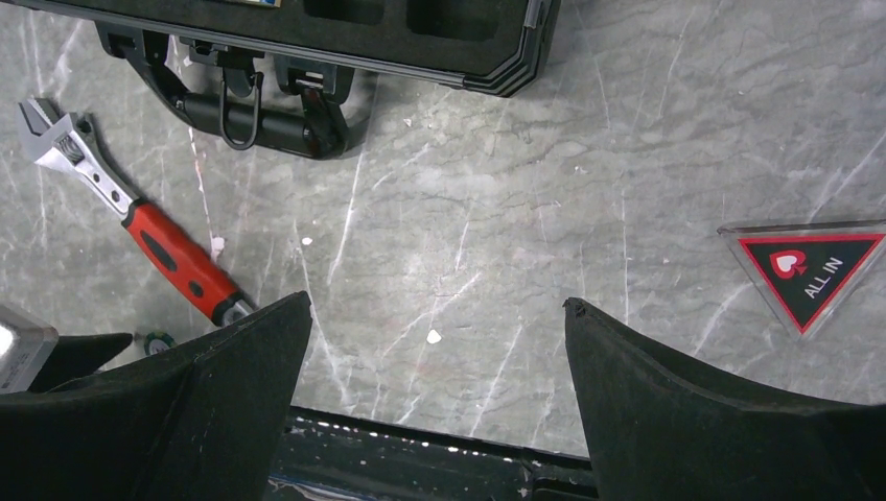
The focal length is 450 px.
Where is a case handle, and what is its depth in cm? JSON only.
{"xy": [261, 116], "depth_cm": 26.4}
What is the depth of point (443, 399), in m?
0.30
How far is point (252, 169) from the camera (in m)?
0.30
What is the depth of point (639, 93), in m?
0.22
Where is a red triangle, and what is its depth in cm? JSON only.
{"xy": [814, 267], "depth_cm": 20.8}
